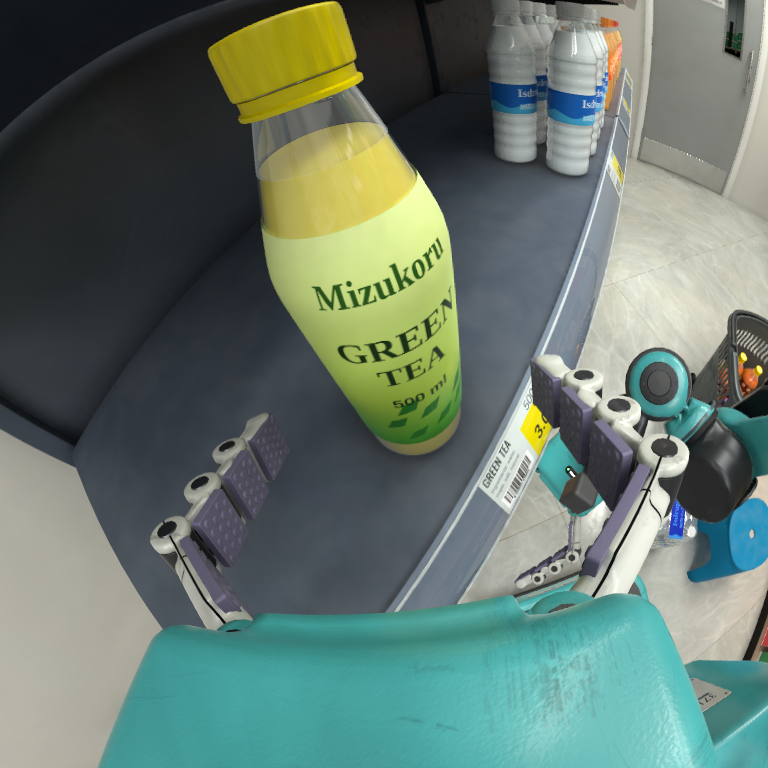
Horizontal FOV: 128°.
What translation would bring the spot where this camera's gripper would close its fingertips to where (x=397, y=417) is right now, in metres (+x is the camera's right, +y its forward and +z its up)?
(-0.002, 0.008, -0.005)

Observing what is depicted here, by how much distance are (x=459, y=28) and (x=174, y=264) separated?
918 mm

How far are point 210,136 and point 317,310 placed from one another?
415mm

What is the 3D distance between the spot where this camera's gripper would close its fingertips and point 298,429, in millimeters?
122

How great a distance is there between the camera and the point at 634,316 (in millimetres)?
1192

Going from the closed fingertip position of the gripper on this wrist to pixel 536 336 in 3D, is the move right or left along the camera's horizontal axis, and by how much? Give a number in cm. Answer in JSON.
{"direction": "right", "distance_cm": 10.6}

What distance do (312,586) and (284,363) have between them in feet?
0.58

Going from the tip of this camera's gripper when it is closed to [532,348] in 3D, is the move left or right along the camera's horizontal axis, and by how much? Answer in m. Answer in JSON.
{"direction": "right", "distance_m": 0.101}

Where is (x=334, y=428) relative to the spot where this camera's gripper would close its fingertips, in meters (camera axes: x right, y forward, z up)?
(-0.043, 0.090, -0.021)

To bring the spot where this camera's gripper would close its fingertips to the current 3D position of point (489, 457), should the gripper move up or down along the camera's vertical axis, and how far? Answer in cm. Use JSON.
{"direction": "down", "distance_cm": 3.4}

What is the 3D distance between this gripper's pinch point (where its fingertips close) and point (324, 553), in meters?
0.12

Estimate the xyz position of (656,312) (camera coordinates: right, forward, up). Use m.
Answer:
(1.216, 1.173, 0.319)

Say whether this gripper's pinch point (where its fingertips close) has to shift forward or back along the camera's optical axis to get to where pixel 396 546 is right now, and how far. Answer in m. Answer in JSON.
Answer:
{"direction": "forward", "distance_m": 0.042}

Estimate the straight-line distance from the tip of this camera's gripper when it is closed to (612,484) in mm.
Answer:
92

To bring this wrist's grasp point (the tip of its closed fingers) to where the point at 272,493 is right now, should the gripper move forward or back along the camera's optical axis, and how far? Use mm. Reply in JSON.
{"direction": "forward", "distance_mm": 76}

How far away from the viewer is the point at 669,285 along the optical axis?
1.22 metres

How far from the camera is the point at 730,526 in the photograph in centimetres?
56.8

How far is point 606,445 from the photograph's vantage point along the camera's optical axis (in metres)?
0.08

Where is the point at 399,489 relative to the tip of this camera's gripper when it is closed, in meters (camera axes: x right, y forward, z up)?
(0.002, 0.059, -0.055)

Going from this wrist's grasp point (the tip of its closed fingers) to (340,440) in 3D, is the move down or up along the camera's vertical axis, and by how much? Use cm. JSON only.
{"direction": "down", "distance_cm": 2.8}
